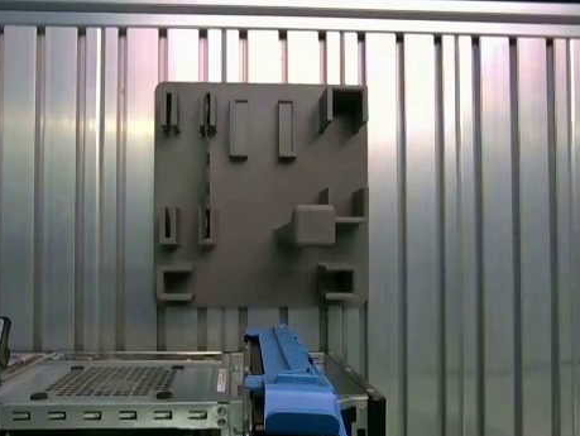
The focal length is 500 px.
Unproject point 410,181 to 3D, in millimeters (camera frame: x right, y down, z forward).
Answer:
(120, -36, 515)

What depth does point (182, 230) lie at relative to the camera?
1.552ft

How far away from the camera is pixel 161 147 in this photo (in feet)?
1.574

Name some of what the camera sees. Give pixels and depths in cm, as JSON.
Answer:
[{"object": "worktop", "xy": [511, 257], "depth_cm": 52.0}, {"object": "blue bracket", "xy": [290, 420], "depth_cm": 10.9}, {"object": "computer case", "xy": [108, 382], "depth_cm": 35.1}, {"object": "fixture plate", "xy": [258, 192], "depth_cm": 48.5}]

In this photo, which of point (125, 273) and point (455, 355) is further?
point (455, 355)

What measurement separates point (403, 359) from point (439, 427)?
7.8cm

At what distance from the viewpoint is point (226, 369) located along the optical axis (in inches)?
15.78

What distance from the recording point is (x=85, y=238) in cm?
47.0

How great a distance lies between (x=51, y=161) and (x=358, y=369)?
0.363 metres

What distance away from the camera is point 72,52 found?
0.484 metres

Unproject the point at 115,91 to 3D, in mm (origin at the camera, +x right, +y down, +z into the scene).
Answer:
(-171, -123, 486)

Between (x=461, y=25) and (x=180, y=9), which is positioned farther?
(x=461, y=25)

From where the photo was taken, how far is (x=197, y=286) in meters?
0.469

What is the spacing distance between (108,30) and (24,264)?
242 millimetres

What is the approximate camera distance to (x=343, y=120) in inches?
19.67

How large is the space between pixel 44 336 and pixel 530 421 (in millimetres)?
490

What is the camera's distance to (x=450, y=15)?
533 millimetres
